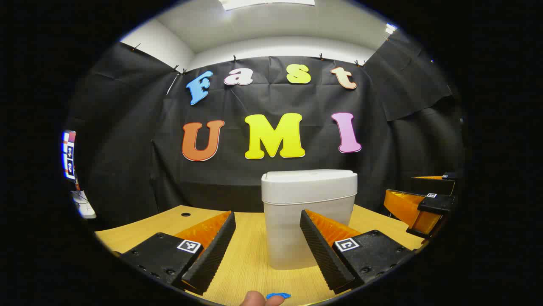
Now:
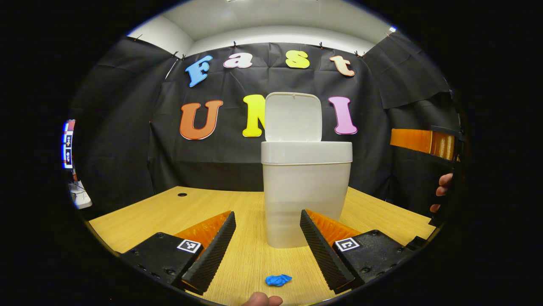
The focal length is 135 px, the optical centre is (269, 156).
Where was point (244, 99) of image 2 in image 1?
[246, 119]
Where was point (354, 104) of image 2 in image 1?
[357, 119]
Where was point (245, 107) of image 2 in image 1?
[247, 128]
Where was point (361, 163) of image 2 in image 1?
[366, 179]
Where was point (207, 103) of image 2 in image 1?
[208, 123]
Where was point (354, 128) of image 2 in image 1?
[358, 145]
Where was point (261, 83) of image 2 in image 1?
[262, 101]
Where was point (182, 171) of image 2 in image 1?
[185, 192]
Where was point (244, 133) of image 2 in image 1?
[246, 155]
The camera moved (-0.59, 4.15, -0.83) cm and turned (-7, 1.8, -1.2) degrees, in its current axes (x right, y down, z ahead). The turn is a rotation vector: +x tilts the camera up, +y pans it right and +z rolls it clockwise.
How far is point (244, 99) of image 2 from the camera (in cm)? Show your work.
Match in image 1: (246, 119)
Lens distortion: too large to triangulate
Depth ≈ 73.0 cm
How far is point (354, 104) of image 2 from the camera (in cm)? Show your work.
Match in image 1: (357, 119)
Lens distortion: too large to triangulate
Depth ≈ 72.7 cm
